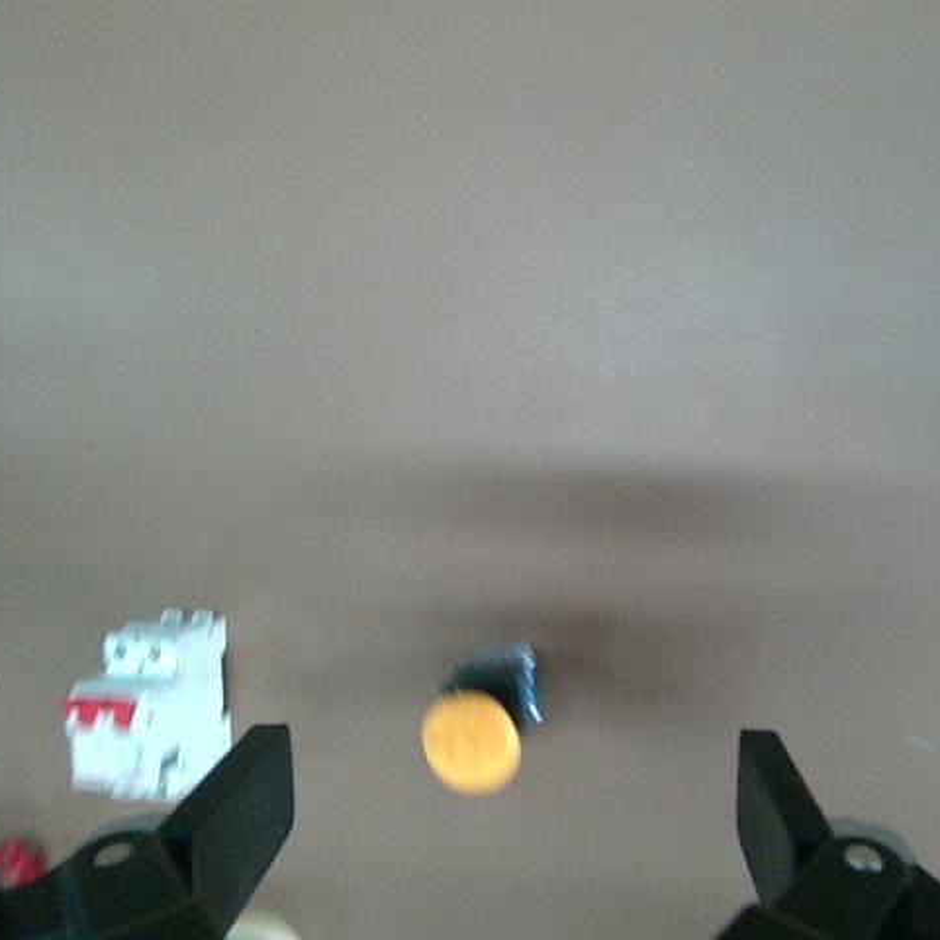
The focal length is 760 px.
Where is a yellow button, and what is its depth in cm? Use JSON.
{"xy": [470, 735], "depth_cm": 30.3}
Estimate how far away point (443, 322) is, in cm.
36.6
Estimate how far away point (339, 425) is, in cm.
37.6
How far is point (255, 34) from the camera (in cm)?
36.1
